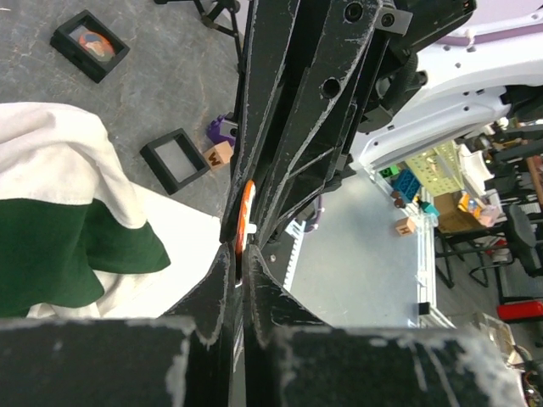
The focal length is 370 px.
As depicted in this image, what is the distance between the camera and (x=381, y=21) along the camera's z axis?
177 millimetres

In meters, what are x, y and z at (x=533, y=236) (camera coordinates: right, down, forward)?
(2.031, 0.255, 2.985)

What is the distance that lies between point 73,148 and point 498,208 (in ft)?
12.95

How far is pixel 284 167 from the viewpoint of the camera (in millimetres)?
163

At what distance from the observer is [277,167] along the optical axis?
163 millimetres

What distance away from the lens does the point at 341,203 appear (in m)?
0.76

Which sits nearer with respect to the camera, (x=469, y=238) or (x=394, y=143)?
(x=394, y=143)

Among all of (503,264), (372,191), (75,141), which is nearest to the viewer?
(75,141)

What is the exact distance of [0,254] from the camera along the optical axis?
0.21 m

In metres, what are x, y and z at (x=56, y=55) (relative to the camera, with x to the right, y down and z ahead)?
(-0.255, -0.176, 0.415)

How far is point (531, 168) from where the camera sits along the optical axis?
3.28 metres

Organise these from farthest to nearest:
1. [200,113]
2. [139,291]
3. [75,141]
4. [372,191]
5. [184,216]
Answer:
[372,191] > [200,113] > [184,216] > [139,291] > [75,141]

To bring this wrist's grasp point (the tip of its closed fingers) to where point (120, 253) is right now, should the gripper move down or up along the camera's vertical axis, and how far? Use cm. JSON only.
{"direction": "down", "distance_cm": 2.4}

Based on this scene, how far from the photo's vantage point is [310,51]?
17.2cm

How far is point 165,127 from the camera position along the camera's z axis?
498mm

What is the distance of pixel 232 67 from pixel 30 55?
33.9 centimetres

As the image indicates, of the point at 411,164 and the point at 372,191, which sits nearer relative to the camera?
the point at 372,191

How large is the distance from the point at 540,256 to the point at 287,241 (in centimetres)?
377.4

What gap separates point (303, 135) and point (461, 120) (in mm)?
368

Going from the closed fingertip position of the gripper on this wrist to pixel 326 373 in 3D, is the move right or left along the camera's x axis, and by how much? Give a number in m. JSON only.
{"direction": "right", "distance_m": 0.017}

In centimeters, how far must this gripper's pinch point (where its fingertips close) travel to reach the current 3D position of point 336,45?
9.8

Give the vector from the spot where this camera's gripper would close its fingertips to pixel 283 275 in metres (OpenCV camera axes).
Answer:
(0.031, 0.092, 0.414)

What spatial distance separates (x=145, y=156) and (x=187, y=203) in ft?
0.27

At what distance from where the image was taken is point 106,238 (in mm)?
281

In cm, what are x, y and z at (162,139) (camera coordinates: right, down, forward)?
(-14.4, -8.4, 47.4)

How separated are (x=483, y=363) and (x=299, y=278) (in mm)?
568

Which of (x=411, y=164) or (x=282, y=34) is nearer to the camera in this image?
(x=282, y=34)
